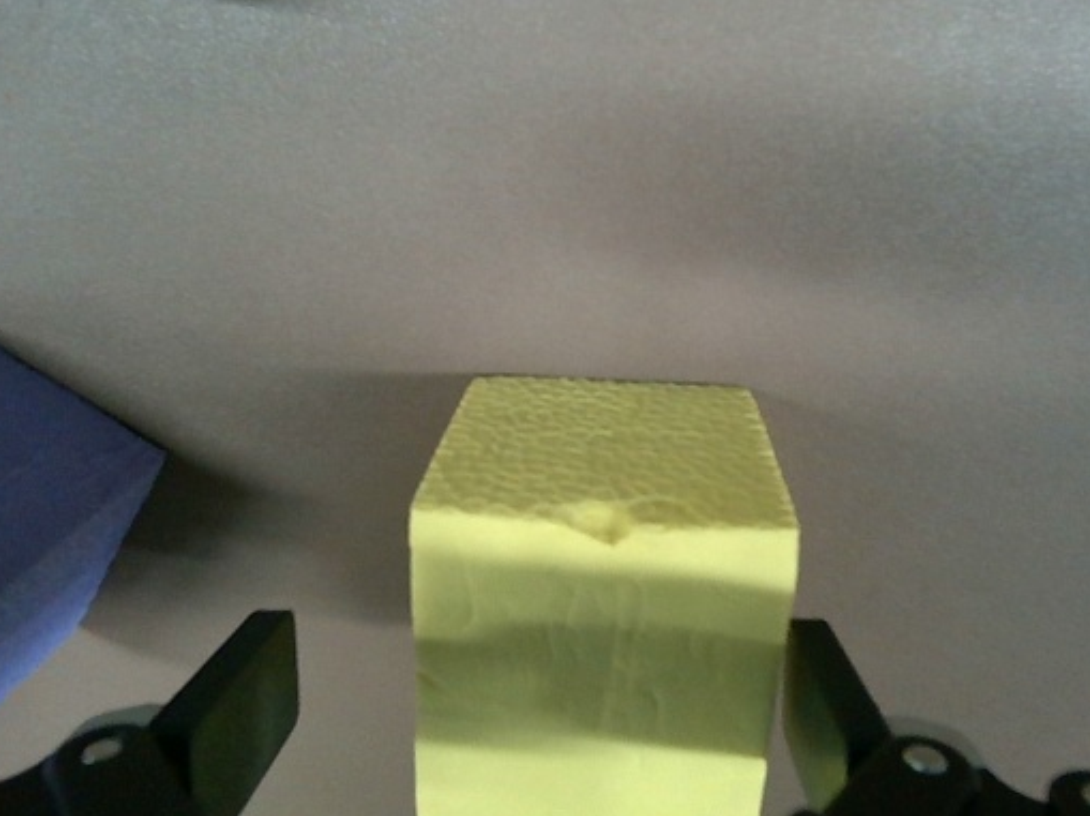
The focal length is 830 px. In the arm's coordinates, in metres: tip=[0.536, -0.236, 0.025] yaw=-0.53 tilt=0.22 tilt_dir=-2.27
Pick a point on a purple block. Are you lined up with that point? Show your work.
Purple block: pixel (22, 482)
Where the gripper would land: (541, 661)
Error right in the picture ≈ -0.098 m
Error up in the picture ≈ 0.039 m
Picture right, in the arm's axes = (cos(yaw), sin(yaw)) = (cos(-0.53), sin(-0.53)) = (0.863, -0.506)
Picture up, in the arm's axes = (-sin(yaw), cos(yaw)) = (0.506, 0.863)
Move = error right · picture right + error up · picture up = -0.098 · (0.863, -0.506) + 0.039 · (0.506, 0.863) = (-0.065, 0.083) m
Target = tip + move = (0.536, -0.236) + (-0.065, 0.083) = (0.471, -0.153) m
Length of the move = √((-0.065)² + 0.083²) = 0.105 m
Lined up (within 0.02 m)? 0.105 ≥ 0.02, so no
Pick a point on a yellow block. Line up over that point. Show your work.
Yellow block: pixel (602, 525)
Where the gripper would land: (541, 661)
Error right in the picture ≈ 0.014 m
Error up in the picture ≈ 0.045 m
Picture right, in the arm's axes = (cos(yaw), sin(yaw)) = (cos(-0.53), sin(-0.53)) = (0.863, -0.506)
Picture up, in the arm's axes = (-sin(yaw), cos(yaw)) = (0.506, 0.863)
Move = error right · picture right + error up · picture up = 0.014 · (0.863, -0.506) + 0.045 · (0.506, 0.863) = (0.035, 0.032) m
Target = tip + move = (0.536, -0.236) + (0.035, 0.032) = (0.571, -0.204) m
Length of the move = √(0.035² + 0.032²) = 0.047 m
Lined up before moving (within 0.02 m)? 0.047 ≥ 0.02, so no
